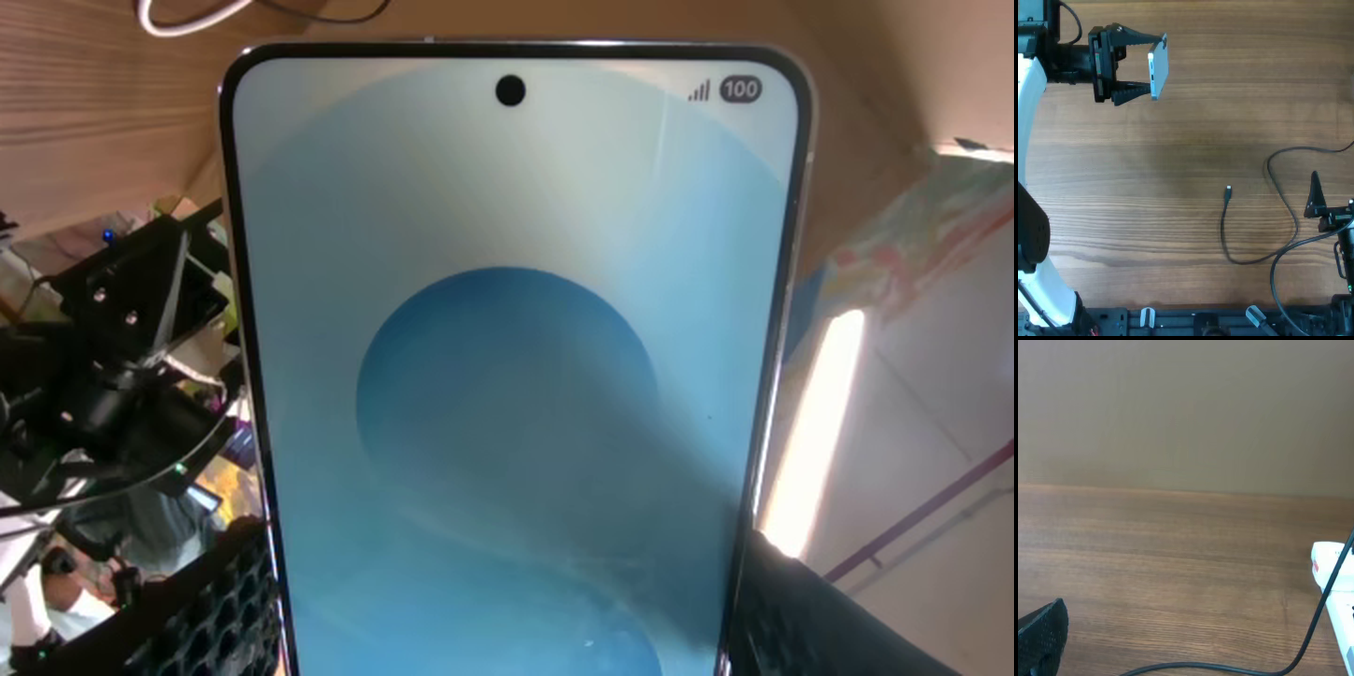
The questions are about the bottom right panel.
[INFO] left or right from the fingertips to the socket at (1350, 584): right
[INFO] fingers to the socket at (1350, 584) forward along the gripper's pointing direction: 191 millimetres
